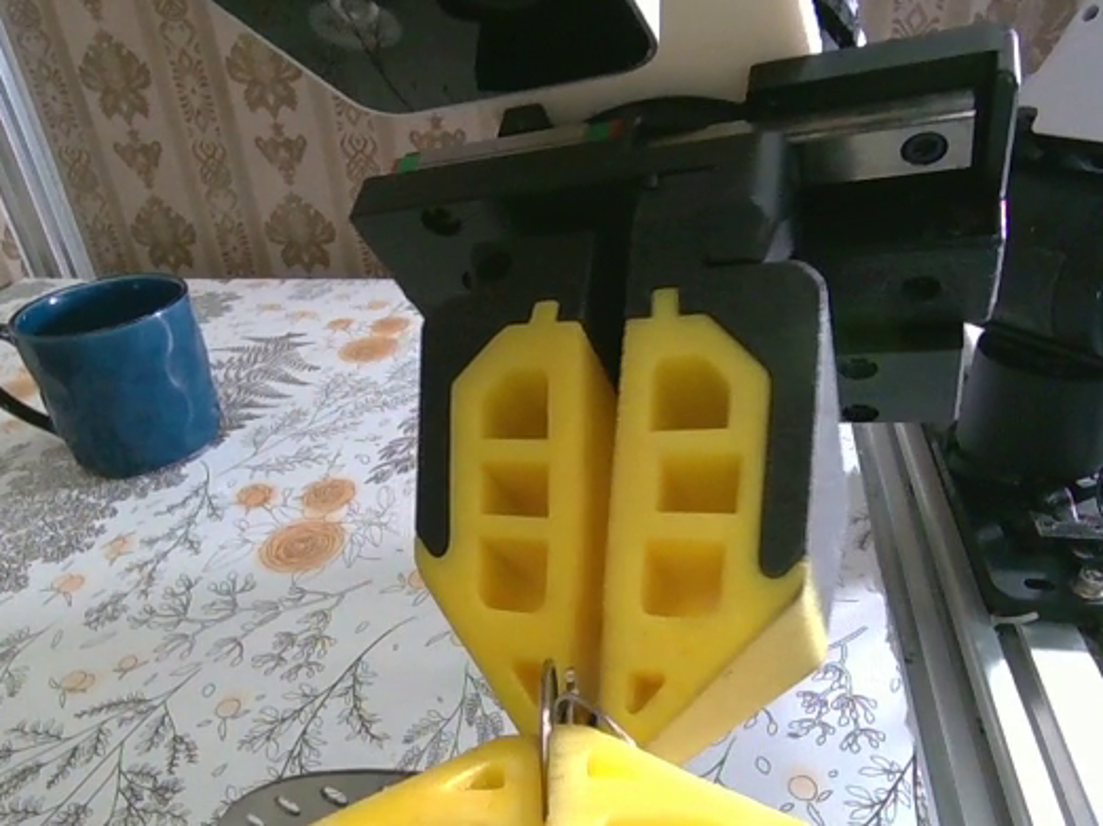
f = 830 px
The distance between the lens and the dark blue mug is 0.400 metres.
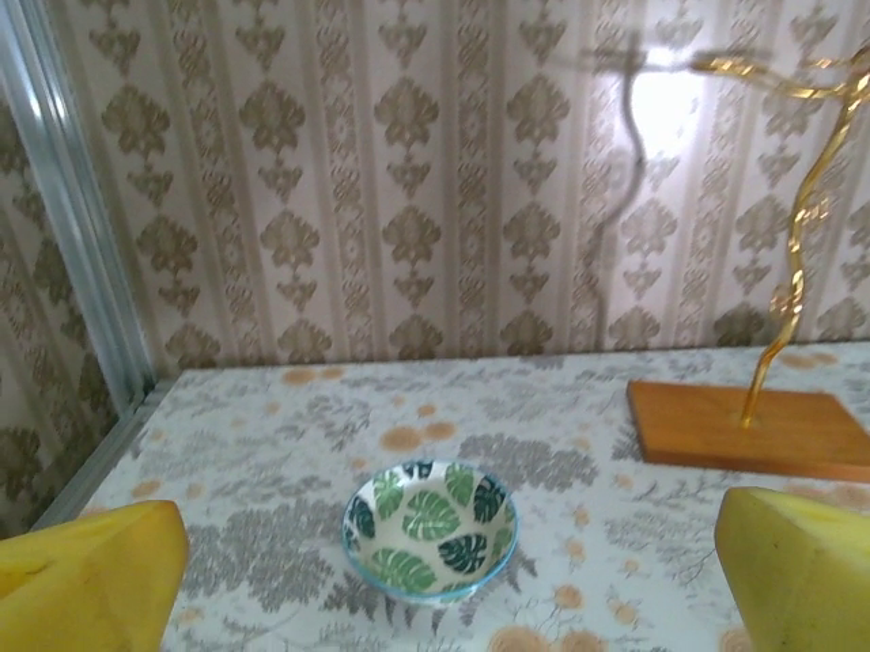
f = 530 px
The distance between the lens and the green-patterned bowl is 0.415 metres.
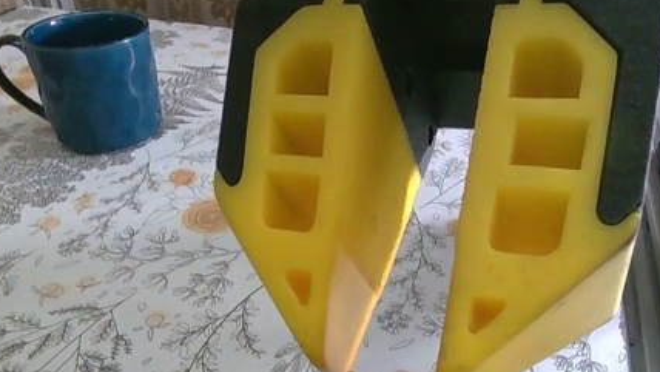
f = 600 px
The distance between the lens and the dark blue mug is 0.408 metres.
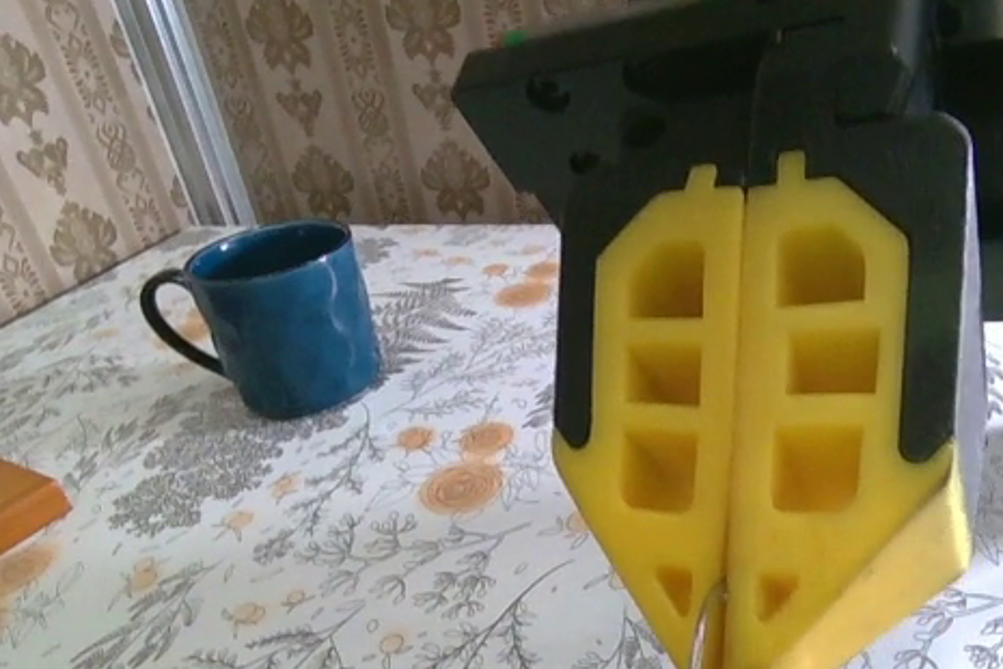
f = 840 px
The distance between the lens and the dark blue mug is 0.421 metres.
